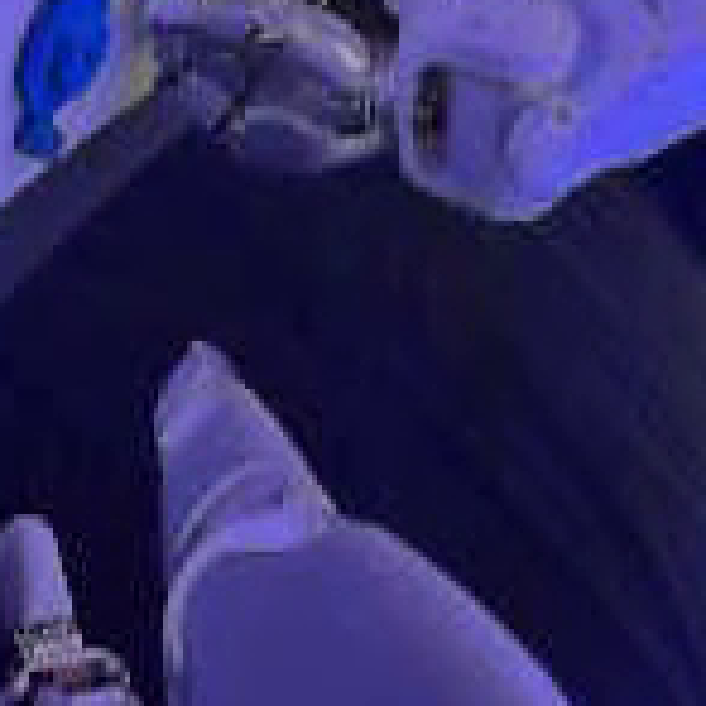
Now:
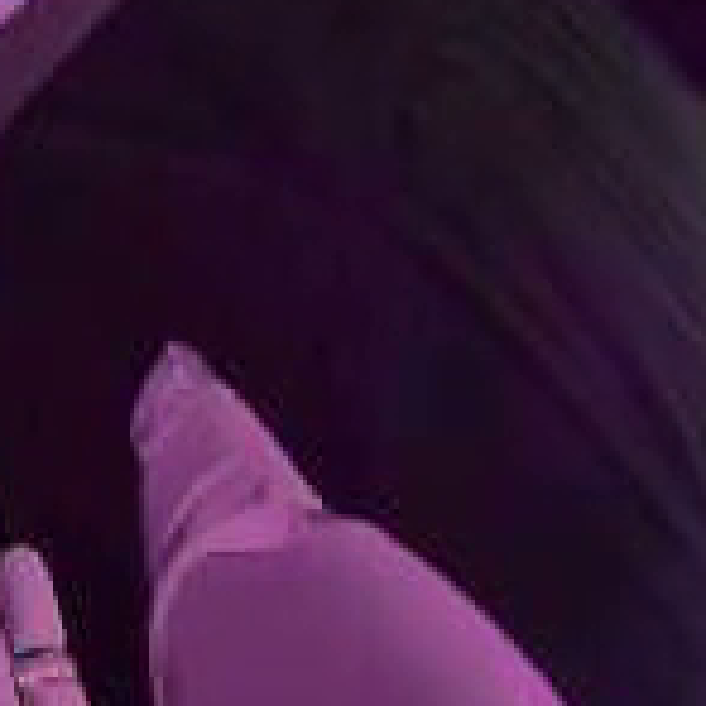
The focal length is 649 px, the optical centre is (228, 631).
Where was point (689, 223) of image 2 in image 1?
[688, 394]
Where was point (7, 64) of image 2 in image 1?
[32, 223]
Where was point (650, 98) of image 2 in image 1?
[651, 269]
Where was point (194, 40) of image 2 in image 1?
[218, 201]
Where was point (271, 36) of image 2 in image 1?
[291, 201]
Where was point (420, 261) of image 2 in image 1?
[424, 431]
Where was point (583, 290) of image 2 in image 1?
[582, 463]
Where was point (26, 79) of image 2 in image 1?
[50, 236]
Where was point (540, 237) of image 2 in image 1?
[542, 410]
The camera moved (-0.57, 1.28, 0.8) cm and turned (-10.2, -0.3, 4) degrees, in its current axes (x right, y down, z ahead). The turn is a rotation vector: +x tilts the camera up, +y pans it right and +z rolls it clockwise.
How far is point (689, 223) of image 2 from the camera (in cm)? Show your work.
Match in image 1: (688, 394)
Lens distortion: too large to triangulate
Estimated depth ≈ 154.9 cm
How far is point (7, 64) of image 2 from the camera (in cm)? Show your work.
Match in image 1: (32, 223)
Lens distortion: too large to triangulate
Estimated depth ≈ 32.6 cm
